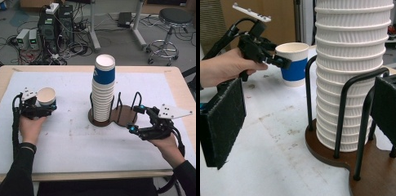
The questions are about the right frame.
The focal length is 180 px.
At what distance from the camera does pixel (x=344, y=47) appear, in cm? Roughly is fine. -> 18 centimetres
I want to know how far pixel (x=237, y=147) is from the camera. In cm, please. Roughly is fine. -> 28 centimetres
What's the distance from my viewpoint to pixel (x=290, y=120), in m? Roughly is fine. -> 0.33 metres
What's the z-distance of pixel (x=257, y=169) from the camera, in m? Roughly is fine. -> 0.24 metres
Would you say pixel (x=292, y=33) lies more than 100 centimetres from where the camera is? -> yep
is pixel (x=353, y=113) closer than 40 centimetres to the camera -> yep
